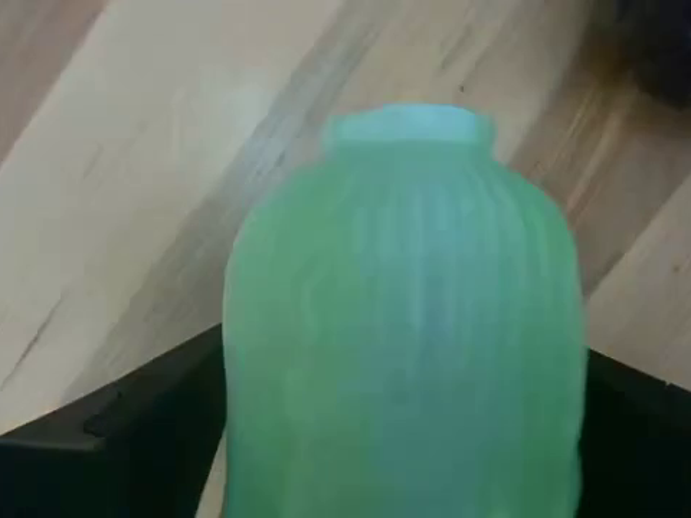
Out of the spot at pixel (580, 386) and the spot at pixel (421, 92), which one is the farther away?
[a] the spot at pixel (421, 92)
[b] the spot at pixel (580, 386)
[a] the spot at pixel (421, 92)
Where along the depth axis is the spot at pixel (274, 456), counting from the camera?
[a] 6.7 cm
[b] 3.7 cm
[a] 6.7 cm
what depth is the spot at pixel (150, 302) at
[a] 22.5 cm
[b] 10.8 cm
[c] 46.8 cm
[b] 10.8 cm
